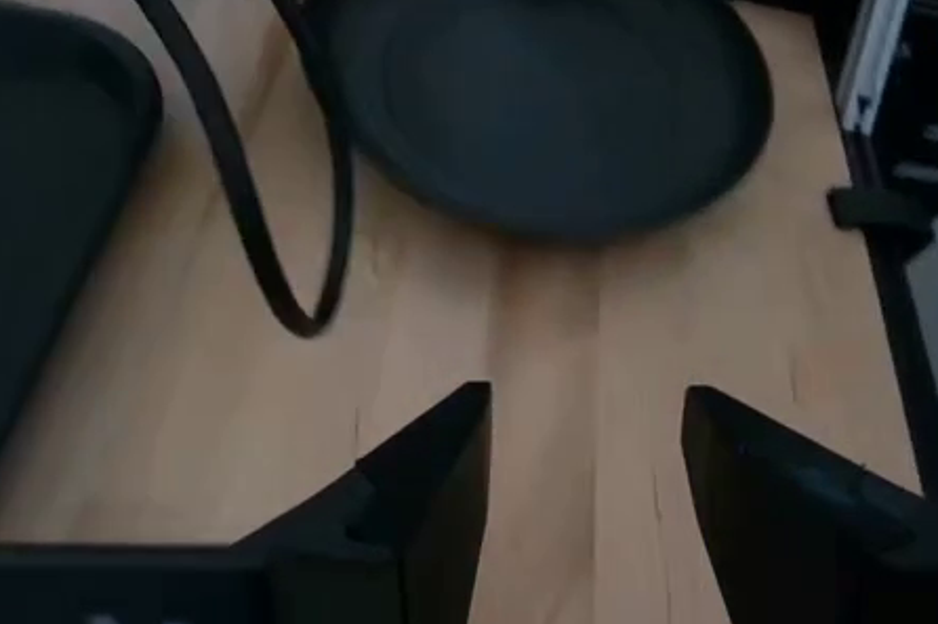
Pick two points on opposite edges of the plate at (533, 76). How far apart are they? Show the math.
True span ≈ 24.2 cm
Edge pixels: (314, 81), (768, 81)
Span in the image = 768 - 314 = 454 px
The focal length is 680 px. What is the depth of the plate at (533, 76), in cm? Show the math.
Distance = focal length · true span / span in the image = 680 · 24.2 / 454 = 36.2 cm
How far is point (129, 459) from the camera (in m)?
0.249
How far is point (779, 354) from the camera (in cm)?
32.6
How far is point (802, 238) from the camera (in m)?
0.366
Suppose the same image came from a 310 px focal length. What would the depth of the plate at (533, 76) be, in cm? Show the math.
Distance = focal length · true span / span in the image = 310 · 24.2 / 454 = 16.5 cm
